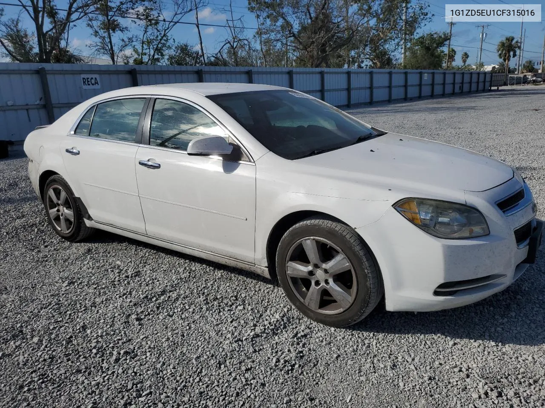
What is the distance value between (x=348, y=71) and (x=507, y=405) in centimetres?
2594

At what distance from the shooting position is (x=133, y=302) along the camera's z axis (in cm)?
343

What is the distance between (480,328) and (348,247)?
1035 mm

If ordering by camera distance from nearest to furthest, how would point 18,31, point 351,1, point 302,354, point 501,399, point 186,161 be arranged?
point 501,399
point 302,354
point 186,161
point 18,31
point 351,1

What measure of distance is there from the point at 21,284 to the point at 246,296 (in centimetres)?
196

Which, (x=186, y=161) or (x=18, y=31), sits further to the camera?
(x=18, y=31)

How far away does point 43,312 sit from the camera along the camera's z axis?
11.0ft

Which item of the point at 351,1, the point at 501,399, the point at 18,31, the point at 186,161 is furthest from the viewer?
the point at 351,1

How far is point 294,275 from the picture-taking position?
3029 mm

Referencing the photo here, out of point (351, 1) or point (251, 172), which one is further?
point (351, 1)

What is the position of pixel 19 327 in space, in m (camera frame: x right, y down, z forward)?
(-1.76, 0.86, 3.14)

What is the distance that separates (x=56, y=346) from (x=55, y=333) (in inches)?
6.5

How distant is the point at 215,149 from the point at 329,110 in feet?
4.99

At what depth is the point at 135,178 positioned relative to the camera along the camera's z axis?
380cm

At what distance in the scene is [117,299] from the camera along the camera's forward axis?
11.5ft

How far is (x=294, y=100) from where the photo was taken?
4.10 metres

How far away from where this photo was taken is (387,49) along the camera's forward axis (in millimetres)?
44031

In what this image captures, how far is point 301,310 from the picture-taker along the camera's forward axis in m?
3.09

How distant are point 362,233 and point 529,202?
4.10ft

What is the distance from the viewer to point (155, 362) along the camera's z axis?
2.69 metres

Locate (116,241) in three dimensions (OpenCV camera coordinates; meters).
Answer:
(-1.64, 0.39, 4.75)

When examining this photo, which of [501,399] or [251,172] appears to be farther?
[251,172]

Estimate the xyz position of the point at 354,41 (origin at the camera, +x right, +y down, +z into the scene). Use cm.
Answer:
(675, -1344, 3734)
